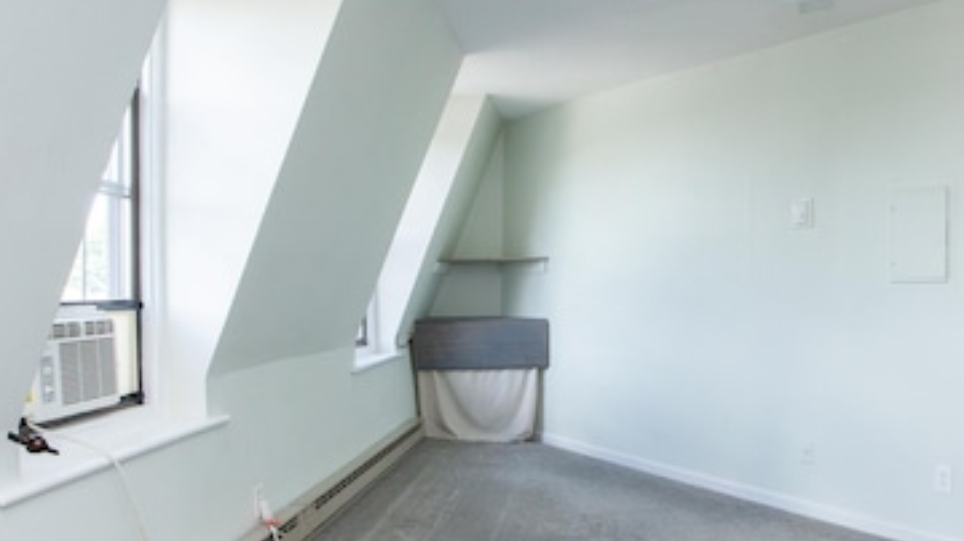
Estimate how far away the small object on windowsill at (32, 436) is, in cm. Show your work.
Edge pixels: (17, 422), (58, 455)
Actual size ≈ 12.6 cm
Size in the image = sqrt((58 - 17)^2 + (455 - 422)^2) = 53 px
Focal length ≈ 830 px
Depth = focal length * actual size / size in the image = 830 * 12.6 / 53 = 197.3 cm
